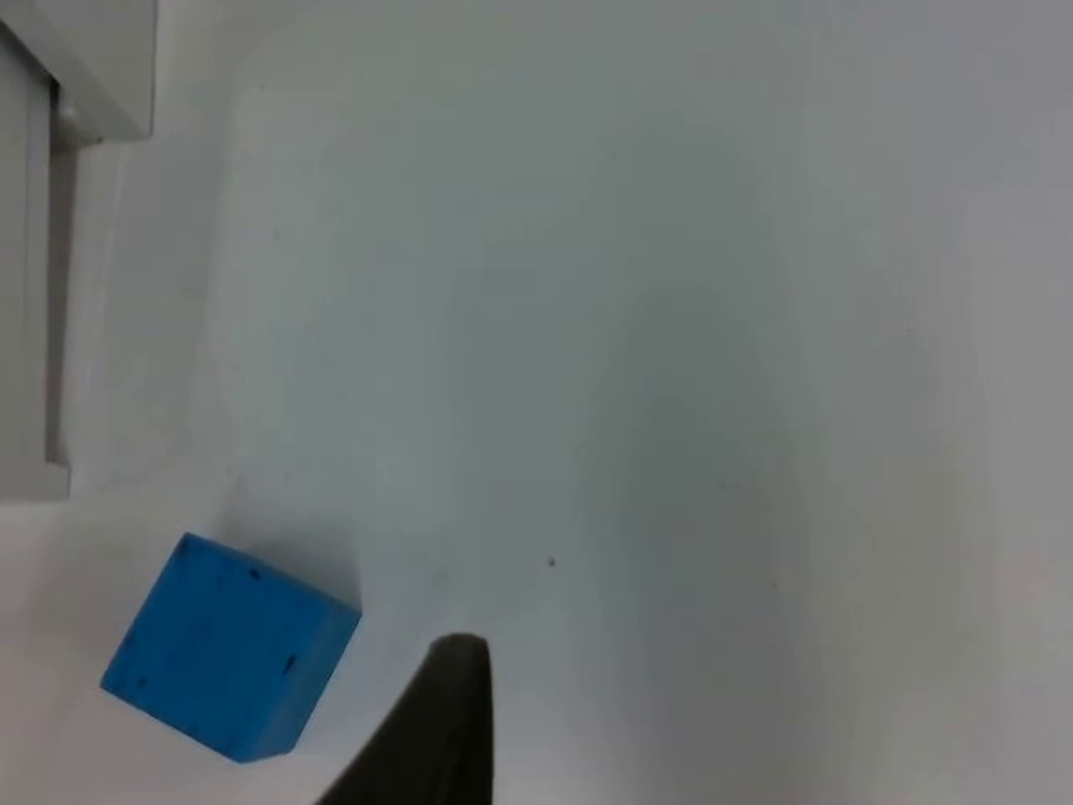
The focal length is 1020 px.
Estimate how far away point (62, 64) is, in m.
0.350
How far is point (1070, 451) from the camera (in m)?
0.341
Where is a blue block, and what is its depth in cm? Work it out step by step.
Position in the image: (232, 646)
Endpoints: (143, 607), (317, 697)
Span in the image = sqrt((317 - 143)^2 + (697 - 607)^2) = 196 px
Physical span ≈ 6.2 cm
Distance = focal length * physical span / span in the image = 1020 * 6.2 / 196 = 32.3 cm
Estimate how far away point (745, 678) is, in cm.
33.1
